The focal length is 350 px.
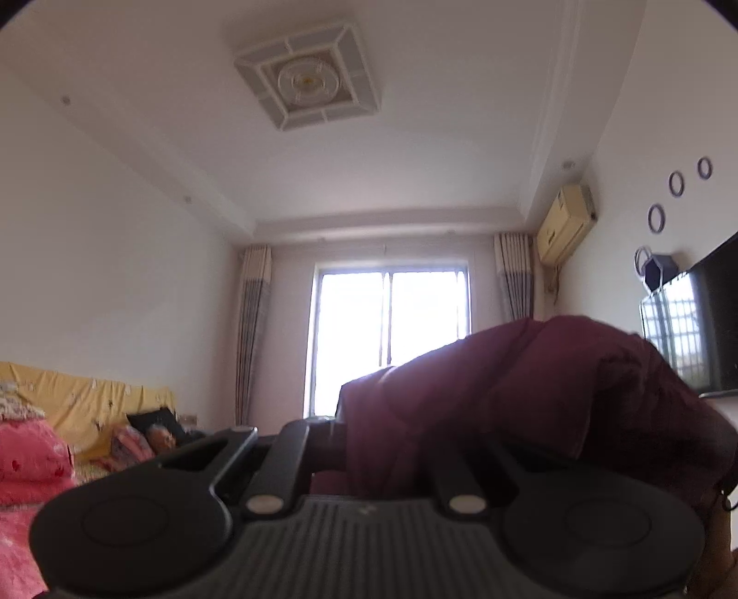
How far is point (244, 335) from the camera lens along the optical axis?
2.771 metres

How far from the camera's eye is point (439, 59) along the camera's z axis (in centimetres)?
116.1

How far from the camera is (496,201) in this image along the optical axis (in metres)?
2.255

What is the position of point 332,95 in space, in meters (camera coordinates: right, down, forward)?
(-0.162, -1.045, 1.343)

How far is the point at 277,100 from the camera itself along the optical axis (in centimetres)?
134.7

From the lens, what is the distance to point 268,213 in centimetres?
259.5

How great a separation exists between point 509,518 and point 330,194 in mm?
2501

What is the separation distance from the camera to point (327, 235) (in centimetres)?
280.6

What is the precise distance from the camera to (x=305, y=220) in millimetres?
2725

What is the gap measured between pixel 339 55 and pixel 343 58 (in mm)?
28

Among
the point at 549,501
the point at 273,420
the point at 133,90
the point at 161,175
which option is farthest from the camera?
the point at 273,420

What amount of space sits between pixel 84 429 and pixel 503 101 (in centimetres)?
275.3

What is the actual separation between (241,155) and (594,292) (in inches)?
89.27

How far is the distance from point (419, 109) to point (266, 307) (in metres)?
2.039

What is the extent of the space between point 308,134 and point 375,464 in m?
1.988

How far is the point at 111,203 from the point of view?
1.625 metres

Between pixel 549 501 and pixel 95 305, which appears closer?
pixel 549 501

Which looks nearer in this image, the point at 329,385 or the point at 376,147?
the point at 376,147

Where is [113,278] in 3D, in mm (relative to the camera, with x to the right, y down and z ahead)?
(-1550, -263, 1682)

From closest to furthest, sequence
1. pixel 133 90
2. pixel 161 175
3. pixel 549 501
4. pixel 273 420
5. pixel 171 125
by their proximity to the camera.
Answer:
1. pixel 549 501
2. pixel 133 90
3. pixel 171 125
4. pixel 161 175
5. pixel 273 420

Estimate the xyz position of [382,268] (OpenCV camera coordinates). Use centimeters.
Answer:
(12.7, -45.0, 287.8)

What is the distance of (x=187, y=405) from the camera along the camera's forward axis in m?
2.276

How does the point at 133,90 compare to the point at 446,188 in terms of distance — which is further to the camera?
the point at 446,188
